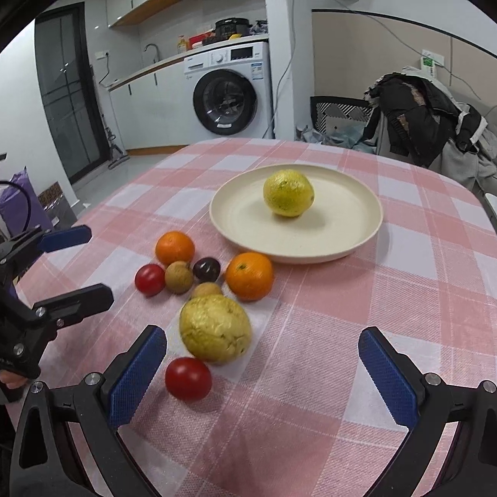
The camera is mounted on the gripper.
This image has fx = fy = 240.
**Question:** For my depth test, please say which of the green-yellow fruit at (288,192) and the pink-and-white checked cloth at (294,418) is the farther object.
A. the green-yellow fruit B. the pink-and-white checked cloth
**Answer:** A

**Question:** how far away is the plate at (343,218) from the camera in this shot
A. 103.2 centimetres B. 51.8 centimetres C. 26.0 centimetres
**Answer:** C

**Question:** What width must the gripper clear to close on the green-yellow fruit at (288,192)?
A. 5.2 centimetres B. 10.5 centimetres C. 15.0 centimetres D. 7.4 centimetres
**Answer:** A

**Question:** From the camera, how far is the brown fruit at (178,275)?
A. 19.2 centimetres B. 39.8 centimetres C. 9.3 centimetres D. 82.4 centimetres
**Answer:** A

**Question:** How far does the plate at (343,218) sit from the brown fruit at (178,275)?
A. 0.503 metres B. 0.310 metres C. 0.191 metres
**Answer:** C

